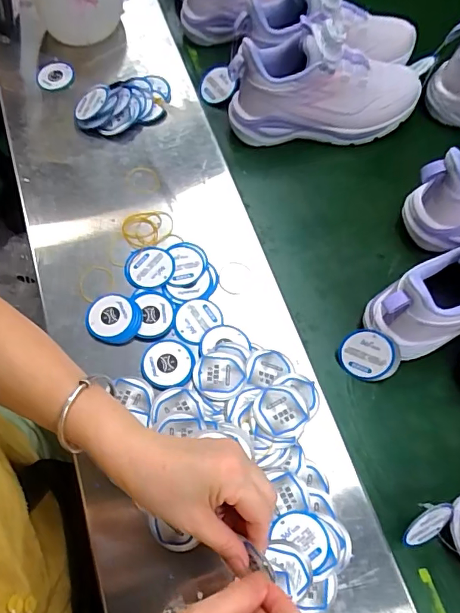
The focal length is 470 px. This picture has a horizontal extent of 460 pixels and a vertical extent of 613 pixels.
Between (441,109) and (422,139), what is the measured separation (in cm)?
3.5

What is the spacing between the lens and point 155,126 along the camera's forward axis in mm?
563

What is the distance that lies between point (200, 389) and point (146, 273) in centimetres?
13.6

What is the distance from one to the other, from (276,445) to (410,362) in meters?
0.17

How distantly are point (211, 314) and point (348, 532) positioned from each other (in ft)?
0.75

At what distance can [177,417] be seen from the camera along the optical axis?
0.41 metres

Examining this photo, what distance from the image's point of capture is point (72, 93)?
0.58 meters

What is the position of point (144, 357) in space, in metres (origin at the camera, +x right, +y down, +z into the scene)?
(-0.084, 0.050, 0.438)

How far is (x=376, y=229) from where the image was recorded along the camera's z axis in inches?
21.48

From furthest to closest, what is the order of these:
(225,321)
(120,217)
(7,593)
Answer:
(120,217) > (225,321) > (7,593)

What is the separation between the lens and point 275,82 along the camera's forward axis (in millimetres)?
534

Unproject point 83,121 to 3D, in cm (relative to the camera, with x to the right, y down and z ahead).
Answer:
(-17.2, -20.9, 54.5)

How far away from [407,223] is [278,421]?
26.2 centimetres

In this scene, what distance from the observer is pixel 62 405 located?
1.080 ft

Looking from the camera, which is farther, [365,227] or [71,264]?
[365,227]

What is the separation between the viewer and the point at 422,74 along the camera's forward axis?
608 millimetres

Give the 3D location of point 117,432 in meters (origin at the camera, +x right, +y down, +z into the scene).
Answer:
(-0.079, 0.088, 0.307)

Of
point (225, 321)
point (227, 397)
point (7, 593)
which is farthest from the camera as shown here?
point (225, 321)

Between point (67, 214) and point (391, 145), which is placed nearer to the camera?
point (67, 214)

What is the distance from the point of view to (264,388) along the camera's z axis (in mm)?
429

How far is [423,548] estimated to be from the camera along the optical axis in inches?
15.96

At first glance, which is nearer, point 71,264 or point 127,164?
point 71,264

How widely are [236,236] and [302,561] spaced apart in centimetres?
31.6
